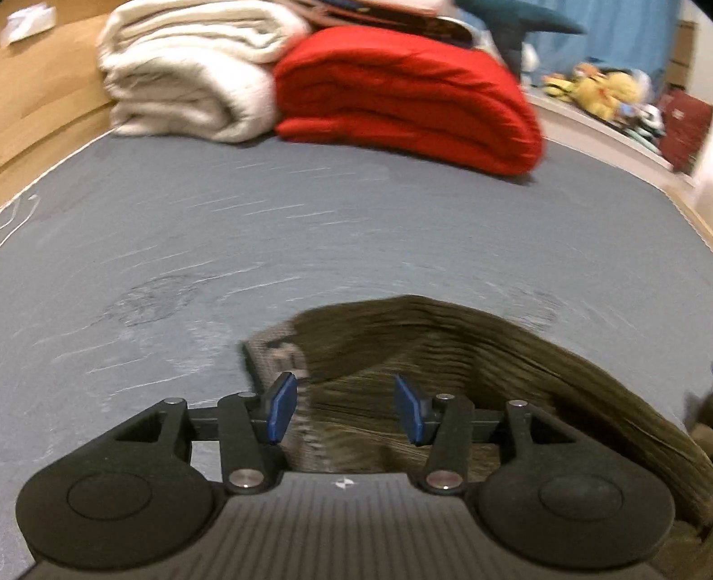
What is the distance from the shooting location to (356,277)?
1.317ft

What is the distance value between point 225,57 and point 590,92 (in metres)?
1.352

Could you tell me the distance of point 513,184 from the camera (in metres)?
0.662

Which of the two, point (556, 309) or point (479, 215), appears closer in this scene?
point (556, 309)

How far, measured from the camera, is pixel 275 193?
529 millimetres

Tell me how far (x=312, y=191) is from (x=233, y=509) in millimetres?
536

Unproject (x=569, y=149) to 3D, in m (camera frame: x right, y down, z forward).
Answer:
(0.791, -0.528, 0.997)

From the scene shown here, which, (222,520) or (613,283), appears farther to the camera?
(613,283)

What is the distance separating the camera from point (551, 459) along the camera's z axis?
0.061m

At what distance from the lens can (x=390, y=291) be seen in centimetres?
38.8

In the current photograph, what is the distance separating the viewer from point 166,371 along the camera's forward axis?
0.933 feet

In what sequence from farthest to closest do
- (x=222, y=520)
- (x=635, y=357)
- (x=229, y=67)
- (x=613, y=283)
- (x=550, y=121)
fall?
1. (x=550, y=121)
2. (x=229, y=67)
3. (x=613, y=283)
4. (x=635, y=357)
5. (x=222, y=520)

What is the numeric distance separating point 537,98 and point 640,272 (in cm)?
79.2

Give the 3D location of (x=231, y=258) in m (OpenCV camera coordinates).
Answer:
(-0.158, -0.041, 0.407)

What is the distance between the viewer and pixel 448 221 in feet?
1.690

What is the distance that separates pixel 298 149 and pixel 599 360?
2.181 ft

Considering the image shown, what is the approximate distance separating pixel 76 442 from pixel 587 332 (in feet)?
1.954

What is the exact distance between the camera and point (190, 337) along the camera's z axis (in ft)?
1.039

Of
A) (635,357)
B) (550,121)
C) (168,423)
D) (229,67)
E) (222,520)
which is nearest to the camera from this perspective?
(222,520)

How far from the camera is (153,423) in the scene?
0.258ft

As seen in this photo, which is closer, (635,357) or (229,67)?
(635,357)

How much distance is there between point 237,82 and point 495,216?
59.4cm

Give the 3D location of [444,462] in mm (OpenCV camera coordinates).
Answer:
(20, 38, 67)
